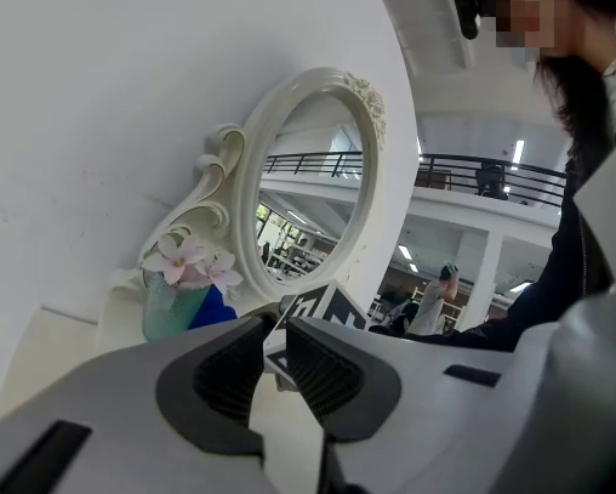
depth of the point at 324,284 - 18.5 cm.
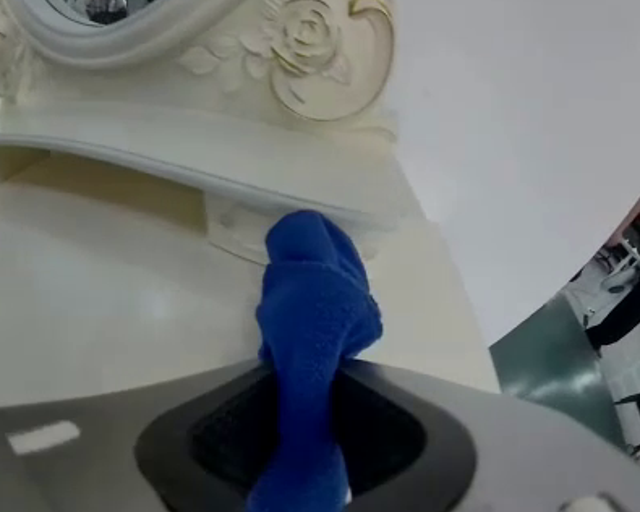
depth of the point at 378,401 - 7.3 cm.
